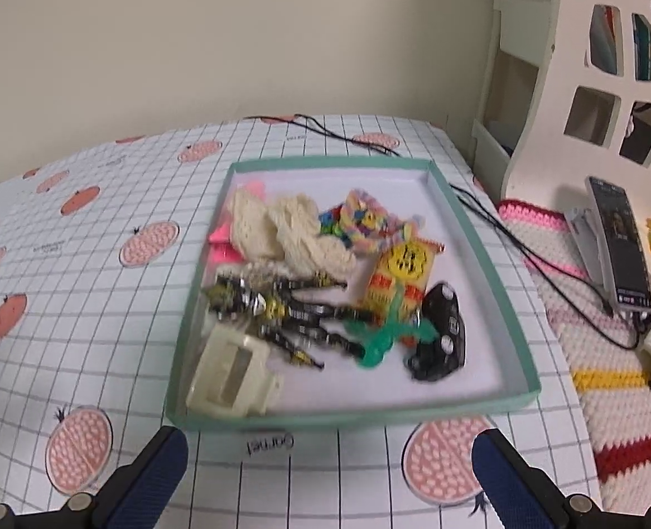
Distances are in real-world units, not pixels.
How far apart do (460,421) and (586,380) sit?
0.124 metres

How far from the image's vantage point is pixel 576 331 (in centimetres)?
24.1

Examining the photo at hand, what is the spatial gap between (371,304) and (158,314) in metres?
0.166

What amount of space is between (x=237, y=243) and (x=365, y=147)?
0.947ft

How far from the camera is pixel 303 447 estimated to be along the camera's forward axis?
6.97 inches

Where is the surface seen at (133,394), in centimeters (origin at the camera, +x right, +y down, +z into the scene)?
(-13.5, 8.4, 19.8)

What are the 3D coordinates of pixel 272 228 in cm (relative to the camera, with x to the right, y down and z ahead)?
(-3.7, -2.6, 24.0)

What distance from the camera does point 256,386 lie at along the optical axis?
177 mm

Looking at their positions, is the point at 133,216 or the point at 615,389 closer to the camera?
the point at 615,389

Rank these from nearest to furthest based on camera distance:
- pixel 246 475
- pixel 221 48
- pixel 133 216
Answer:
pixel 246 475, pixel 133 216, pixel 221 48

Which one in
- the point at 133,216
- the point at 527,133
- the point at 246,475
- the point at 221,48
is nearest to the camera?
the point at 246,475

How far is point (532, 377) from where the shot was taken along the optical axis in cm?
18.0

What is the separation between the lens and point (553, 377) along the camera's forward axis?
0.677 feet

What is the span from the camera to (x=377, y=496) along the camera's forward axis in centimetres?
15.5

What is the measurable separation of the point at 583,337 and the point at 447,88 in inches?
19.36

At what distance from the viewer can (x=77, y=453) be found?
0.532ft

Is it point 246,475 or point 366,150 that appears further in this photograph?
point 366,150

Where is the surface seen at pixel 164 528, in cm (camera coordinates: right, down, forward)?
(-9.4, 14.4, 13.6)

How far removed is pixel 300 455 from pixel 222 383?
0.061 m

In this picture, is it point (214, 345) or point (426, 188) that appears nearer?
point (214, 345)

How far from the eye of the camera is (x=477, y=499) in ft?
0.490

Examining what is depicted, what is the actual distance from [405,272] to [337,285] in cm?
6.0

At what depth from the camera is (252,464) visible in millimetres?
169
